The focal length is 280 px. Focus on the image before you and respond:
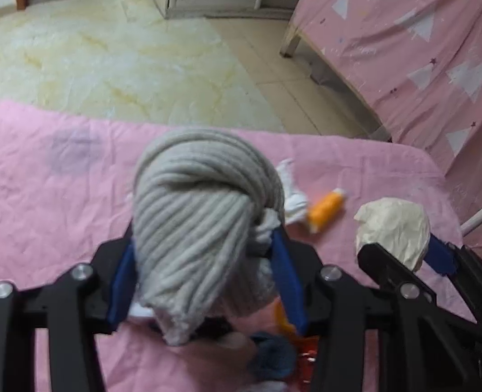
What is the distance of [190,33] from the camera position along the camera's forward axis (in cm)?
161.6

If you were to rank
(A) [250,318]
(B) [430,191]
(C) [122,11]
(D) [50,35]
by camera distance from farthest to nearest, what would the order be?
(C) [122,11]
(D) [50,35]
(B) [430,191]
(A) [250,318]

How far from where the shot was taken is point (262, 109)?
1426 millimetres

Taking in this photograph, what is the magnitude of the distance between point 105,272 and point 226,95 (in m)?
1.441

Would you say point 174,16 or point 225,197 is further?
point 174,16

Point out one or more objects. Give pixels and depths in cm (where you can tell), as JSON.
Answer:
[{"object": "tiled floor", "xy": [111, 62], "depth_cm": 130.1}, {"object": "grey ribbed sock ball", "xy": [197, 225], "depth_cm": 9.3}, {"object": "dark blue sock", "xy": [273, 357], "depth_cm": 15.9}, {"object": "orange bottle", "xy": [327, 210], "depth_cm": 24.0}, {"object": "pink-draped bed", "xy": [429, 18]}, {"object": "pink sheet", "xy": [30, 194], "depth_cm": 17.9}]

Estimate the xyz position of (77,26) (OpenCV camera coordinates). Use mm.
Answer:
(-1089, -1114, 1383)

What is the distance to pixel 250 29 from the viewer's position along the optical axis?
1834mm

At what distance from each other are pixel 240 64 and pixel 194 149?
65.59 inches

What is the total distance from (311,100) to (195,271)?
1.659 meters

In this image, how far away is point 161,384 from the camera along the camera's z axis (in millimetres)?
151

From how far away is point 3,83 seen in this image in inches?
40.35

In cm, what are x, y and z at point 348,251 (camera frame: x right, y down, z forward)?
(9.9, 5.3, 24.2)

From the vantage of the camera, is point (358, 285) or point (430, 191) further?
point (430, 191)

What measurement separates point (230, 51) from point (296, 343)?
5.769 feet

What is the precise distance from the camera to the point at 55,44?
1.264m

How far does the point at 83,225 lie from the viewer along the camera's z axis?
18.5 centimetres

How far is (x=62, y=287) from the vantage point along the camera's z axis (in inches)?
2.57
